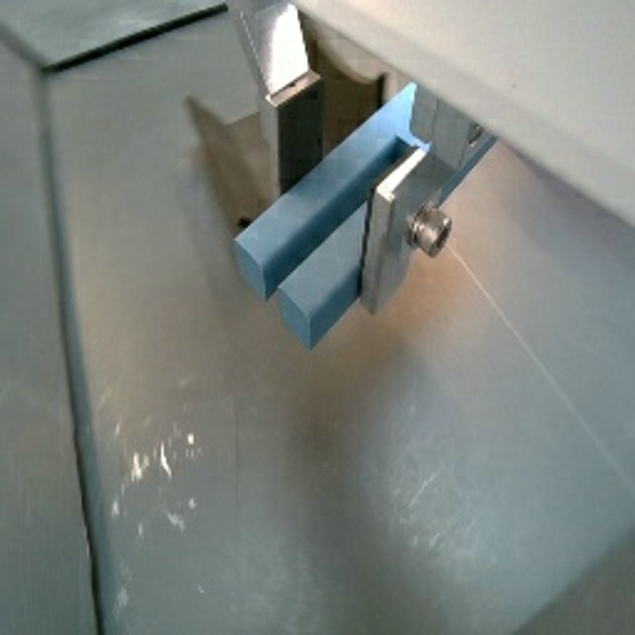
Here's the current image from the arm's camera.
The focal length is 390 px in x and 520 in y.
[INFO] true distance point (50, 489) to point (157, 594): 7 cm
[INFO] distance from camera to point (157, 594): 18 cm
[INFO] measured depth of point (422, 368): 23 cm
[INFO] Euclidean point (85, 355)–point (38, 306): 4 cm
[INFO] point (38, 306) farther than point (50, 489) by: 5 cm
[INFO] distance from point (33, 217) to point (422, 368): 29 cm
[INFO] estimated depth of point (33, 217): 28 cm
